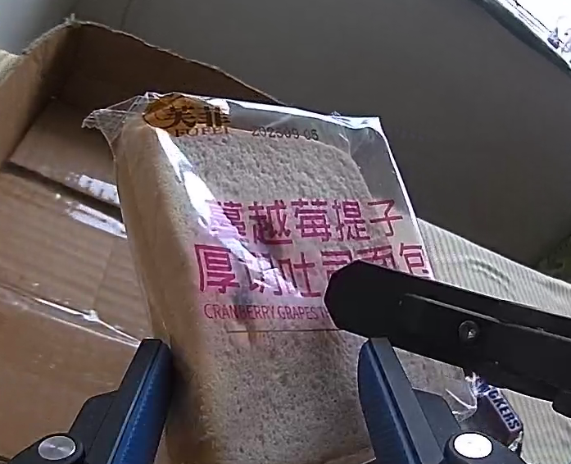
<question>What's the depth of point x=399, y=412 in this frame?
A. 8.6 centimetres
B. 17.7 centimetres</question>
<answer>A.</answer>
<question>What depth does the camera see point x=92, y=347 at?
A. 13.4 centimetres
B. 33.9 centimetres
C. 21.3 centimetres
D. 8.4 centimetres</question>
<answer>C.</answer>
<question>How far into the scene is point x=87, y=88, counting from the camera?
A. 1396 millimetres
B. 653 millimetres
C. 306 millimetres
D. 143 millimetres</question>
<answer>C.</answer>
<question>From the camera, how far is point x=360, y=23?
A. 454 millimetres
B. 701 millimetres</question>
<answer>B.</answer>
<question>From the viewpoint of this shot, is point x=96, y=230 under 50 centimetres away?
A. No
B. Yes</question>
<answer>B.</answer>
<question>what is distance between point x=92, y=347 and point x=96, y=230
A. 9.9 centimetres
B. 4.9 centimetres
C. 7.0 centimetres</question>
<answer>C.</answer>
